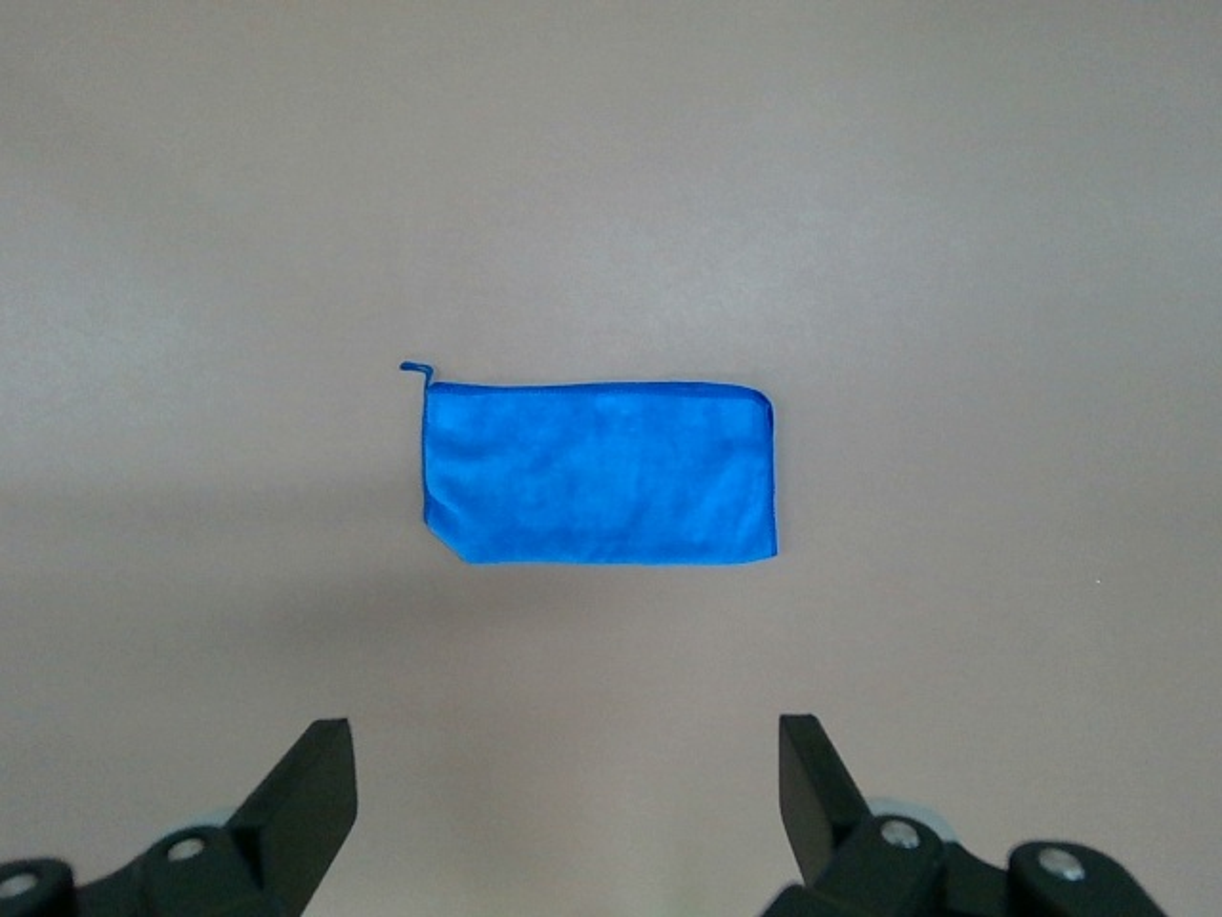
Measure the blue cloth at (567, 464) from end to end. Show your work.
Real size ≈ 28.2 cm
Edge pixels: (423, 463), (773, 466)
Size in the image = √((773 − 423)² + (466 − 463)²) = 350 px
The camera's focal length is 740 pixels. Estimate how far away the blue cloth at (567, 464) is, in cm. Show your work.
Depth = focal length × real size / size in the image = 740 × 28.2 / 350 = 59.6 cm
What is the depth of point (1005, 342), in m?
0.587
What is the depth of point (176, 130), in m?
0.563
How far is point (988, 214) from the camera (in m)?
0.573
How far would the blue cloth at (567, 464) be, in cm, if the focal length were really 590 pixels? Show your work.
Depth = focal length × real size / size in the image = 590 × 28.2 / 350 = 47.5 cm
